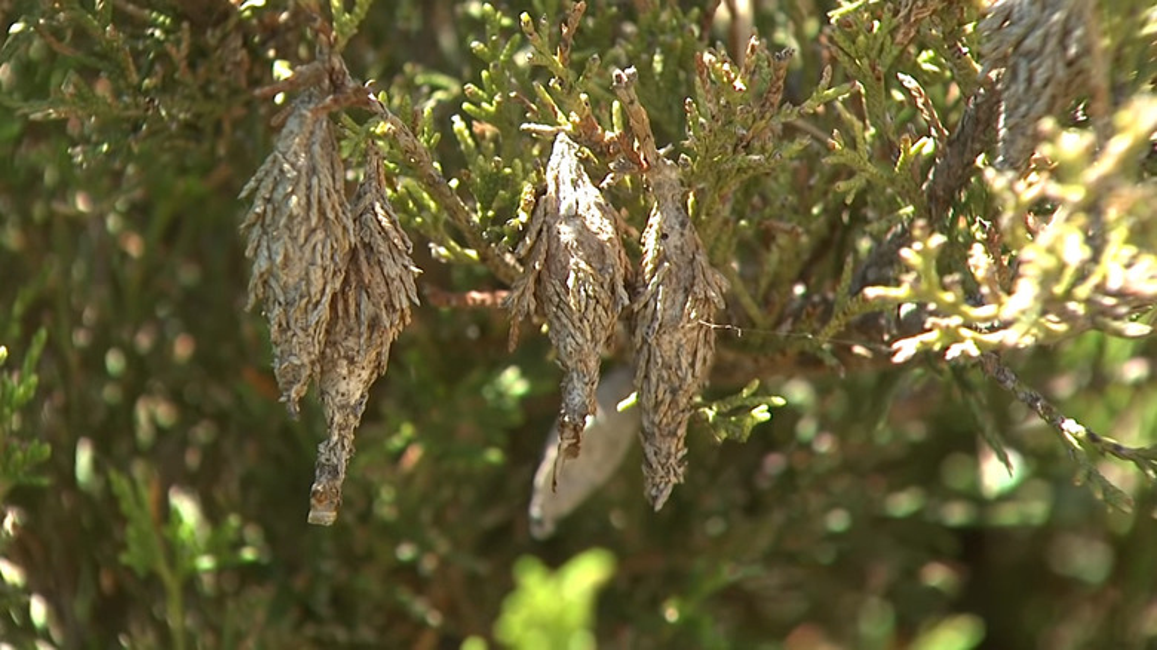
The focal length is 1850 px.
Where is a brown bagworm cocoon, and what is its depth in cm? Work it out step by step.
Pixel: (571, 282)
Opposite edges: (556, 478), (565, 134)
Apparent size = √((565 - 556)² + (478 - 134)²) = 344 px
Real size ≈ 4.1 cm
Depth = focal length × real size / apparent size = 1850 × 4.1 / 344 = 22.0 cm
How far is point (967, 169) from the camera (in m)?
0.231
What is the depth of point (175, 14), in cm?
25.1
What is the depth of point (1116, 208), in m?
0.195
